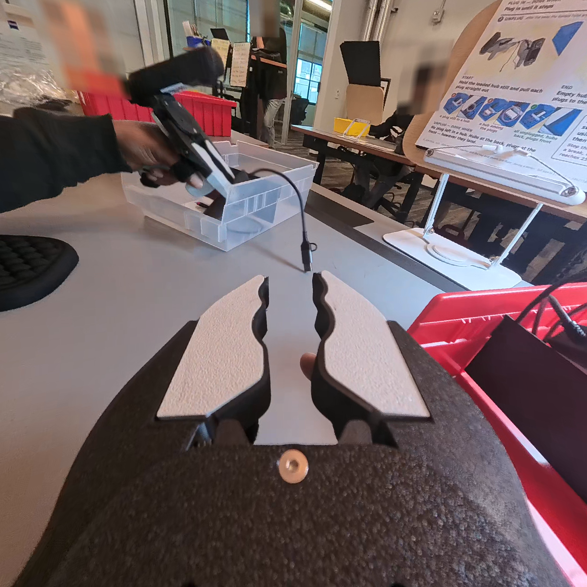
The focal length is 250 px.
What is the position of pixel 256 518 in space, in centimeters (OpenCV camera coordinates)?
(-0.6, 3.9, 4.3)

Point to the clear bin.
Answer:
(270,197)

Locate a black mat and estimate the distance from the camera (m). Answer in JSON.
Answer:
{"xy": [28, 270], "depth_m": 0.257}

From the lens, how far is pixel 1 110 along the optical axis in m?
0.67

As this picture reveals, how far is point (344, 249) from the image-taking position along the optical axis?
449 millimetres

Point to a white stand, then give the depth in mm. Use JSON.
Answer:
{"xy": [504, 173], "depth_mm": 341}

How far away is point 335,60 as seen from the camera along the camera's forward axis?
4191mm

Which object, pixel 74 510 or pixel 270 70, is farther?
pixel 270 70

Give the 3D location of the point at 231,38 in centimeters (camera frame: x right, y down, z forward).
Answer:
(-118.6, -486.7, 469.3)

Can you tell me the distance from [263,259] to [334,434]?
262 millimetres

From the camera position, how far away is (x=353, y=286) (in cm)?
35.8

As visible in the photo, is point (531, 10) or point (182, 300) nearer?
point (182, 300)

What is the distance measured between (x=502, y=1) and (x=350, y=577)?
0.65 m

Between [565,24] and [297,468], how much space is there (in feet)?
1.92

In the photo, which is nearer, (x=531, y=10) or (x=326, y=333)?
(x=326, y=333)

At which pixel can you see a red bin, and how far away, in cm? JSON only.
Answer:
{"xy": [482, 320], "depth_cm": 21.1}

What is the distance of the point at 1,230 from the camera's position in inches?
13.23

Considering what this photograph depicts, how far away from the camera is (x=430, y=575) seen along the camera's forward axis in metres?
0.04

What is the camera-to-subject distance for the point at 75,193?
459mm

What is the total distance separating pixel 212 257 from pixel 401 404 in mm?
342

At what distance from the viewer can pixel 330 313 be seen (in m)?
0.10
